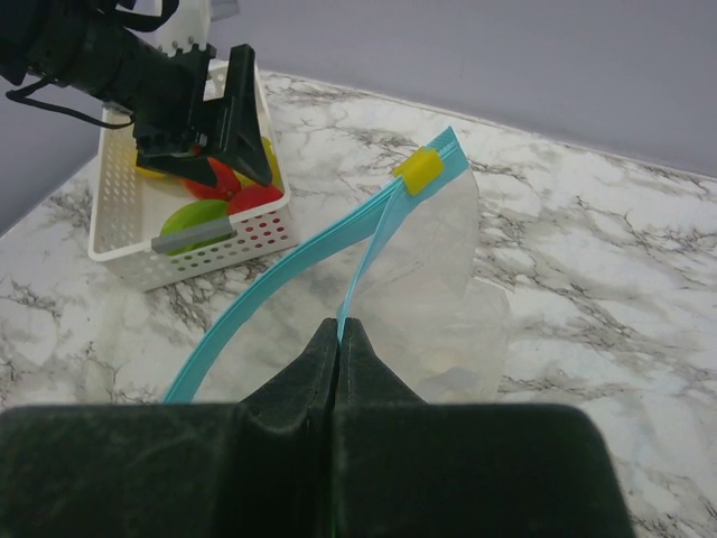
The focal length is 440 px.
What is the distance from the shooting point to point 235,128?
36.7cm

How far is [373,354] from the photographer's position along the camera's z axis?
0.110 m

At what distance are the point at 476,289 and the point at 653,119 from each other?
11.19 inches

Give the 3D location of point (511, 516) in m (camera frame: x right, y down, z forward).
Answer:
(0.010, 0.017, 0.030)

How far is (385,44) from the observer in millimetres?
587

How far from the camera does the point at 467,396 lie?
0.391 metres

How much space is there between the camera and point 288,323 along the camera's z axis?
45.5cm

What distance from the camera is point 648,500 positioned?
33.0 cm

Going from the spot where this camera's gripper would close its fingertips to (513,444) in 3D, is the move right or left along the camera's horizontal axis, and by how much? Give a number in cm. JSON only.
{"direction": "right", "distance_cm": 1.8}

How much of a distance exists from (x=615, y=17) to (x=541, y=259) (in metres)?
0.248

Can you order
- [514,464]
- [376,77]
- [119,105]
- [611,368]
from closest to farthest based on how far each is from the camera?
[514,464]
[119,105]
[611,368]
[376,77]

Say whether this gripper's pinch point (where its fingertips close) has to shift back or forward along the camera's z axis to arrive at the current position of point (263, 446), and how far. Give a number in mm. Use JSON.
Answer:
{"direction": "back", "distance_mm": 107}

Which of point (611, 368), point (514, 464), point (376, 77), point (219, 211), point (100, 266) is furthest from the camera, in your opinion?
point (376, 77)

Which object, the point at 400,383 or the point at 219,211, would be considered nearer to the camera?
the point at 400,383

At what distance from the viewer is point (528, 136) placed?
56.4cm

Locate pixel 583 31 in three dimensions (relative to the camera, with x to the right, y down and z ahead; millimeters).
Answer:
(231, -249, 453)

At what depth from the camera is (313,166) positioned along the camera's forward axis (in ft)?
1.907

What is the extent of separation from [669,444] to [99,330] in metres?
0.557

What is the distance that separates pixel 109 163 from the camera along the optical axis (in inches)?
20.73

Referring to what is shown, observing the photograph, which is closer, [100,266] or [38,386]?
[38,386]

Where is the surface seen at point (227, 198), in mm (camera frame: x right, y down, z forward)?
(-160, -87, 526)

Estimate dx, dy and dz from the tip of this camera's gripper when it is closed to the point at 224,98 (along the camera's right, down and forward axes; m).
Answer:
(-0.108, -0.164, 0.214)

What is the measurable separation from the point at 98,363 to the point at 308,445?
0.494 meters

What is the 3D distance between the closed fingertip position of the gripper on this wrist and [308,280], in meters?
0.336

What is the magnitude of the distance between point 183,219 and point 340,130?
0.253 metres

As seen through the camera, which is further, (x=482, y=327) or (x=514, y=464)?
(x=482, y=327)

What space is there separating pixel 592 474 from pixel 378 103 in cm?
65.9
